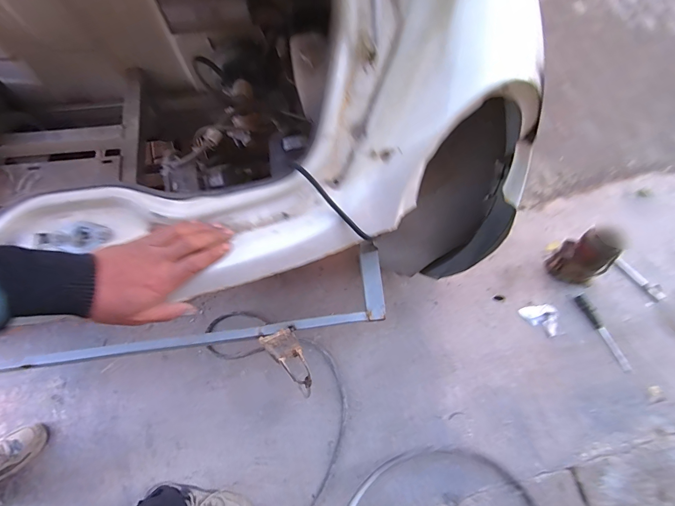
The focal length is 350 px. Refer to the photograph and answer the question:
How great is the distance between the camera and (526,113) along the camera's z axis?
537 mm

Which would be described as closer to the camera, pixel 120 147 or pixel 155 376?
pixel 120 147

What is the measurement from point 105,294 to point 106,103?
0.85 m

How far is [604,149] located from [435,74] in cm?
153.8

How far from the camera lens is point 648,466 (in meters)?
0.94

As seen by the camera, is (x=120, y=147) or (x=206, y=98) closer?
(x=120, y=147)

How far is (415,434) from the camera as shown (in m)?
0.98

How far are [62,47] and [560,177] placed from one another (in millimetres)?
1661

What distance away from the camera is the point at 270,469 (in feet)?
3.14

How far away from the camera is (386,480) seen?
36.65 inches

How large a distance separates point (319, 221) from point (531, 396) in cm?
93.6

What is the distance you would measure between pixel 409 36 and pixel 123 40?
29.11 inches

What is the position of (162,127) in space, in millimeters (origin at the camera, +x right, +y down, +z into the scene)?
(-530, -382, 1076)

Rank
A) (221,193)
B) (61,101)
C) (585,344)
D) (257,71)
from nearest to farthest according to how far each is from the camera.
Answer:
(221,193), (257,71), (61,101), (585,344)

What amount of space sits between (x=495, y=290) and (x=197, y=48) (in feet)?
3.73

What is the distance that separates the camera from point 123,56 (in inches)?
35.25

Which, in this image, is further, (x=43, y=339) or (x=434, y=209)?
(x=43, y=339)

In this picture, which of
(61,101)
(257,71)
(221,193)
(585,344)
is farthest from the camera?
(585,344)

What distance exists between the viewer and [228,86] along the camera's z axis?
2.869ft

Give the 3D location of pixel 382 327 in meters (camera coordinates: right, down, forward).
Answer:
(0.143, 0.240, 1.138)

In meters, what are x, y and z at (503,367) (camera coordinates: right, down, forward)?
(0.506, 0.348, 1.078)

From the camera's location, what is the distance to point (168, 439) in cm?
100.8

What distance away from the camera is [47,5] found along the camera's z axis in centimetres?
75.3
